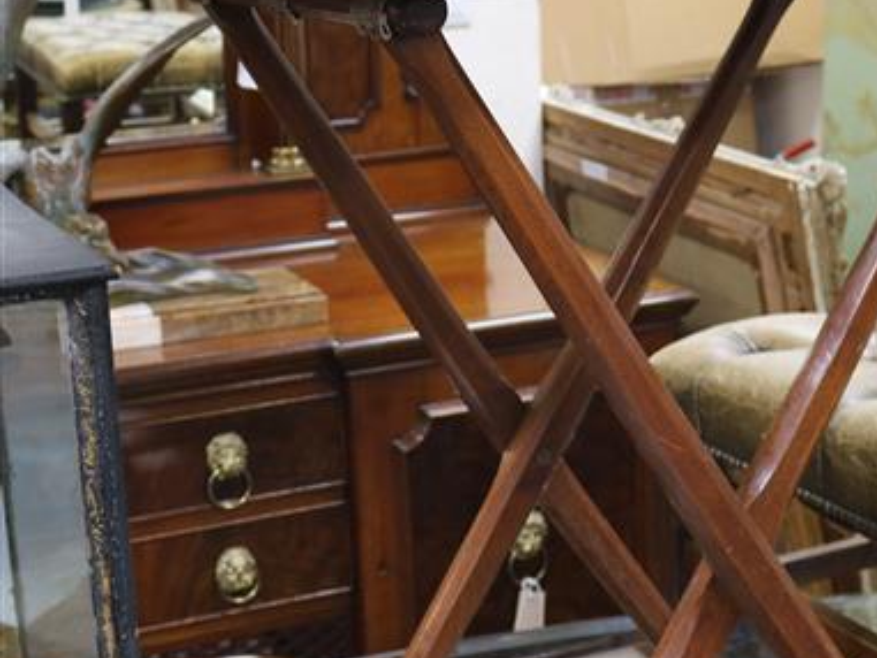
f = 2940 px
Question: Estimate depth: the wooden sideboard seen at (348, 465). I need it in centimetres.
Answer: 306.2 centimetres

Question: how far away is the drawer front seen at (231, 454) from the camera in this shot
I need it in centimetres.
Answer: 297.9 centimetres

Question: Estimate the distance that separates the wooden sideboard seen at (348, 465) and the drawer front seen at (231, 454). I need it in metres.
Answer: 0.139 metres

